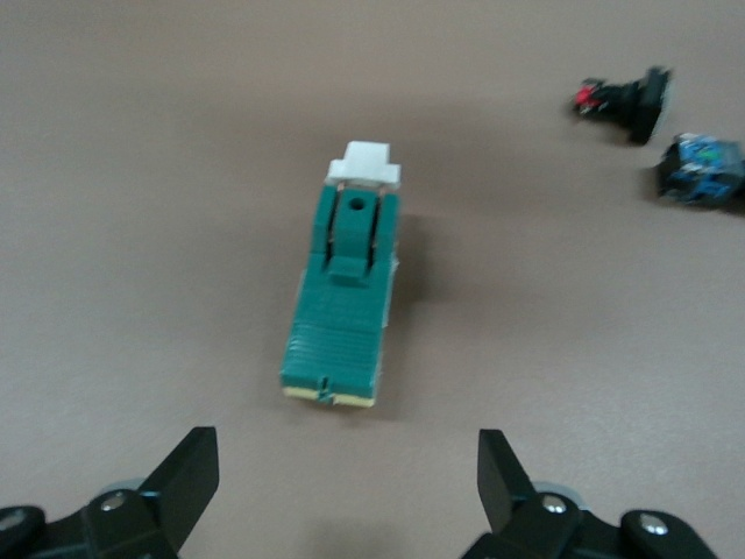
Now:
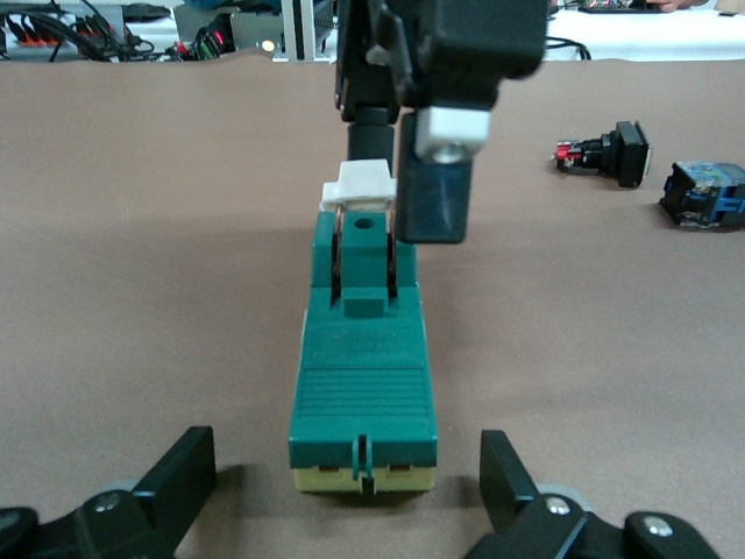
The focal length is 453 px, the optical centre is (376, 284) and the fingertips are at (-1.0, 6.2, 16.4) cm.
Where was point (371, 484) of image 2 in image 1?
[331, 400]
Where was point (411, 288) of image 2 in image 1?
[384, 263]
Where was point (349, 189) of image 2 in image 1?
[352, 169]
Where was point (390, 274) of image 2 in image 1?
[371, 248]
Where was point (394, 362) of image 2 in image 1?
[357, 326]
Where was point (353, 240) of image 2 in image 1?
[344, 221]
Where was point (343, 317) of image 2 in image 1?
[329, 283]
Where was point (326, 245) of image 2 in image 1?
[324, 220]
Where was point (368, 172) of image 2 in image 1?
[370, 155]
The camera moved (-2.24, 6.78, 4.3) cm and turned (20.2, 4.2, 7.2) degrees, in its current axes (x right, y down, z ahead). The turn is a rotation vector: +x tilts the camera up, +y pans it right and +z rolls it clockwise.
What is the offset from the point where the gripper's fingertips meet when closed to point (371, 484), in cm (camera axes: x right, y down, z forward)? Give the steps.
Match in image 1: (331, 400)
Lens distortion: small
Corrected for the turn = (331, 400) rotated by (-20.2, -4.2, -7.2) degrees = (315, 607)
Disparity in y = 607 - 484 = 123 px
Pixels from centre = 607 - 284 = 323 px
Depth = (focal length * move down - pixels from centre * move ahead) / disparity = (453 * 6.78 - 323 * 4.3) / 123 = (3071.34 - 1388.9) / 123 = 1682.44 / 123 = 13.7 cm
Right of the camera = (x - centre x) * depth / focal length = (371 - 376) * 13.7 / 453 = -0.2 cm
Down from the camera = (y - centre y) * depth / focal length = (484 - 284) * 13.7 / 453 = 6.0 cm
Offset = (right, down, depth) - fingertips = (-0.2, 6.0, 13.7) - (-1.0, 6.2, 16.4) = (0.8, -0.2, -2.7) cm
Is that point where the fingertips would close? maybe
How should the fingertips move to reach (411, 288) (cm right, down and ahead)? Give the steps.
Match in image 1: (384, 263)
Lens distortion: small
Corrected for the turn = (384, 263) rotated by (-20.2, -4.2, -7.2) degrees = (358, 428)
Disparity in y = 428 - 288 = 140 px
Pixels from centre = 428 - 284 = 144 px
Depth = (focal length * move down - pixels from centre * move ahead) / disparity = (453 * 6.78 - 144 * 4.3) / 140 = (3071.34 - 619.2) / 140 = 2452.14 / 140 = 17.5 cm
Right of the camera = (x - centre x) * depth / focal length = (411 - 376) * 17.5 / 453 = 1.4 cm
Down from the camera = (y - centre y) * depth / focal length = (288 - 284) * 17.5 / 453 = 0.2 cm
Offset = (right, down, depth) - fingertips = (1.4, 0.2, 17.5) - (-1.0, 6.2, 16.4) = (2.4, -6.0, 1.1) cm
Is that point where the fingertips would close? no
